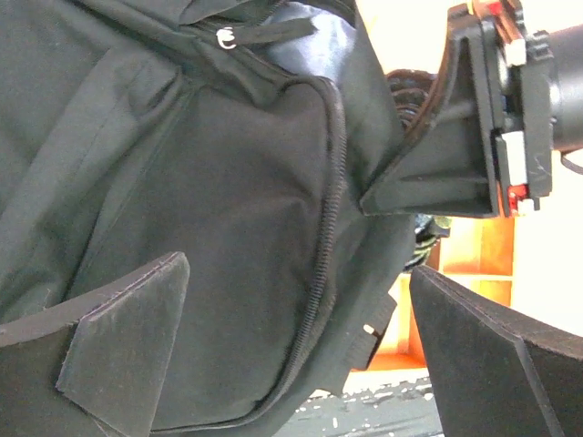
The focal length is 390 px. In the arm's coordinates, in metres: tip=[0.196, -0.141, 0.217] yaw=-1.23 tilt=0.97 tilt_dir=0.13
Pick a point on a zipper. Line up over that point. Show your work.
Zipper: pixel (313, 322)
Where the gripper would land: (253, 262)
Gap right in the image: about 0.034 m
Gap up in the image: about -0.034 m
Image right, in the arm's axes = (cos(yaw), sin(yaw)) = (cos(-1.23), sin(-1.23)) = (0.334, -0.942)
Image up, in the arm's axes = (-sin(yaw), cos(yaw)) = (0.942, 0.334)
Move = gap right * image right + gap up * image up = 0.034 * (0.334, -0.942) + (-0.034) * (0.942, 0.334) = (-0.021, -0.043) m
Target = tip + move = (0.196, -0.141) + (-0.021, -0.043) = (0.175, -0.184) m
Length of the move = sqrt((-0.021)^2 + (-0.043)^2) = 0.048 m
Lined up to begin with (within 0.02 m)? 0.048 >= 0.02, so no
